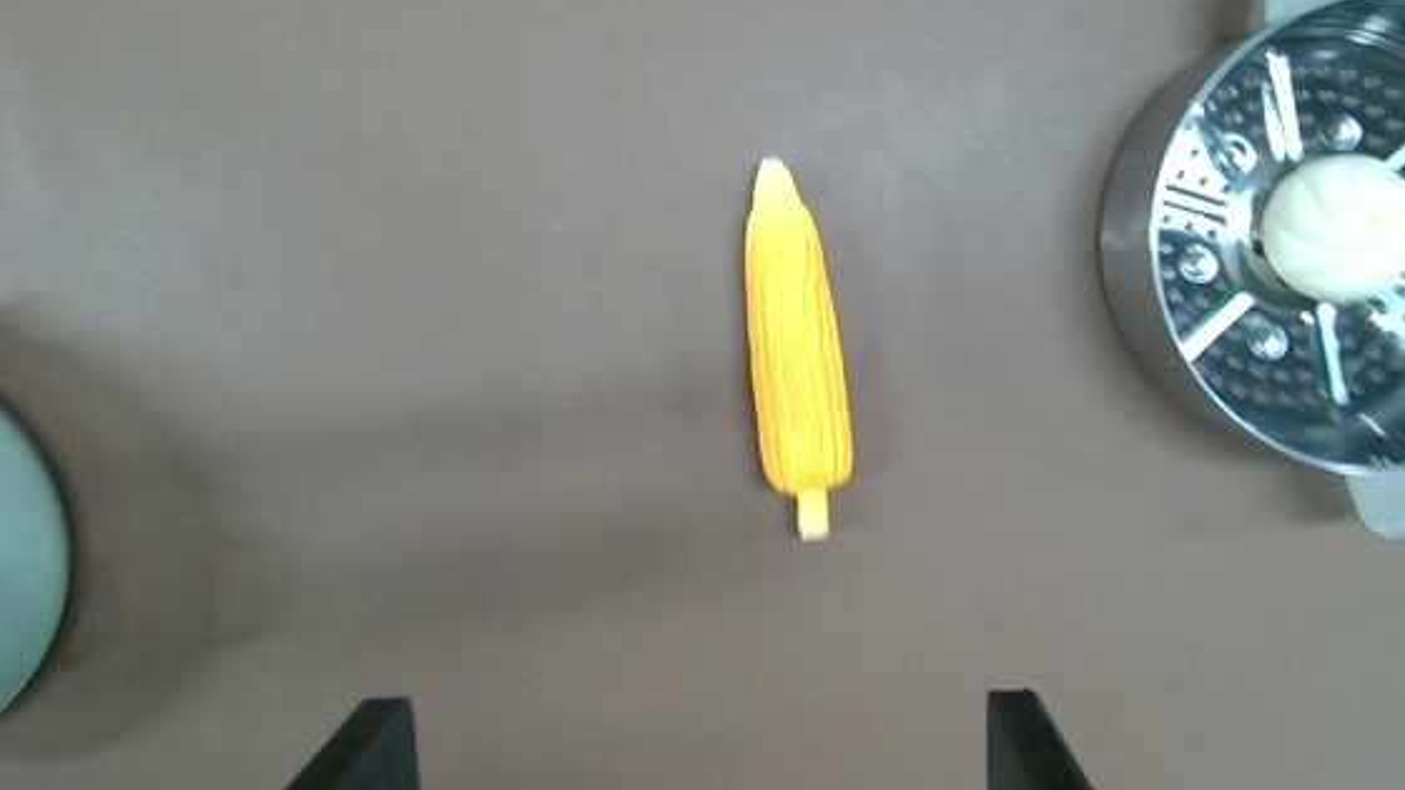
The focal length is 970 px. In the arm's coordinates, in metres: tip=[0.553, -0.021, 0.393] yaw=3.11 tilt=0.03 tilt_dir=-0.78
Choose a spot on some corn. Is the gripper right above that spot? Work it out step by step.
Corn: pixel (799, 377)
Spot straight below the gripper: (759, 400)
Offset right in the image ≈ 0.022 m
Offset up in the image ≈ 0.015 m
Image right, in the arm's axes = (cos(yaw), sin(yaw)) = (cos(3.11), sin(3.11)) = (-1.000, 0.032)
Image up, in the arm's axes = (-sin(yaw), cos(yaw)) = (-0.032, -1.000)
Move = offset right * image right + offset up * image up = 0.022 * (-1.000, 0.032) + 0.015 * (-0.032, -1.000) = (-0.022, -0.014) m
Goal = tip + move = (0.553, -0.021) + (-0.022, -0.014) = (0.531, -0.035) m
Length of the move = sqrt((-0.022)^2 + (-0.014)^2) = 0.026 m
Lined up (within 0.02 m)? 0.026 >= 0.02, so no
